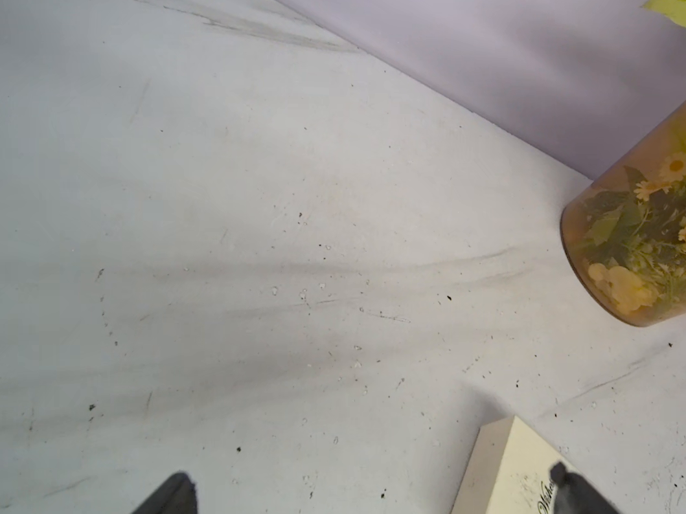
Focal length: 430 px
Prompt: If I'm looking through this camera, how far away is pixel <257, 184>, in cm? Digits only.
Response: 32.2

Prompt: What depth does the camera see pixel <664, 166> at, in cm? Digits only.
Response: 33.8

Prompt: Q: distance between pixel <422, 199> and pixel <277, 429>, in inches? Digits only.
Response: 8.6

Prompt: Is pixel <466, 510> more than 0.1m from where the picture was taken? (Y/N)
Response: Y

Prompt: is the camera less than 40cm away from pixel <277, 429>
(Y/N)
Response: Y

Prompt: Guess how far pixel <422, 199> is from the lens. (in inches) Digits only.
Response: 15.0

